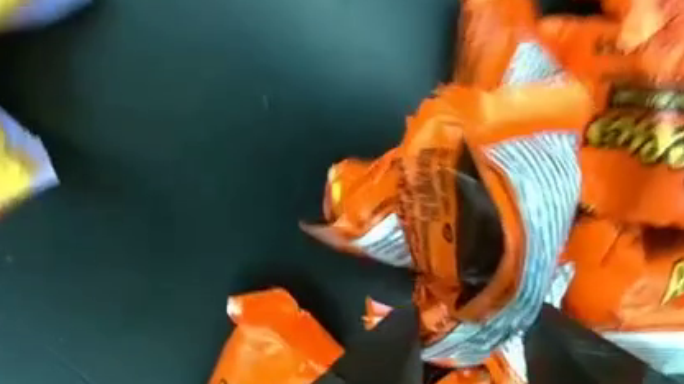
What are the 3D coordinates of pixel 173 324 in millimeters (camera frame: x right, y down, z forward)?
(-45, 36, 148)

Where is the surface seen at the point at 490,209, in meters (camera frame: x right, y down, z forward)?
(0.024, 0.003, 0.084)

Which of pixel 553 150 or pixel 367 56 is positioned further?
pixel 367 56

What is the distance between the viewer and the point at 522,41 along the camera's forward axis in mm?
110

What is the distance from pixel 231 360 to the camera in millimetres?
134

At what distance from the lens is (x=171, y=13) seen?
135mm

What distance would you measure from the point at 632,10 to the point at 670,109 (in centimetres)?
2.4

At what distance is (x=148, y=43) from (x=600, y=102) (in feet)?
0.36

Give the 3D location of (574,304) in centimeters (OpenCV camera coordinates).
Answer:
(6.1, 3.0, 13.1)

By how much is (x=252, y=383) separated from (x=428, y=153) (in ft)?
0.25

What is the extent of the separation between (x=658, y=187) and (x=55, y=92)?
0.466 feet

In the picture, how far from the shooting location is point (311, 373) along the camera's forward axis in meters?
0.13

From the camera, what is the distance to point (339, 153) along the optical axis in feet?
0.47

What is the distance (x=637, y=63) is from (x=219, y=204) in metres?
0.11

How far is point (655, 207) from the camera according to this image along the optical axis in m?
0.11

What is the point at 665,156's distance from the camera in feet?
0.35

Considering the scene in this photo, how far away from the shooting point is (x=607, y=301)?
0.412 feet

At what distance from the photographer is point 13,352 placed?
14.7 centimetres

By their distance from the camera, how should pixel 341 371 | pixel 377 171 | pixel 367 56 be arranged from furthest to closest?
pixel 367 56
pixel 377 171
pixel 341 371

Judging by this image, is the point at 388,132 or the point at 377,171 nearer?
the point at 377,171

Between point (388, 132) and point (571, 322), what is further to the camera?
point (388, 132)

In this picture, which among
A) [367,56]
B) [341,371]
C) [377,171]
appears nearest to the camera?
[341,371]

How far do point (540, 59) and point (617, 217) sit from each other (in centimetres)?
4.6
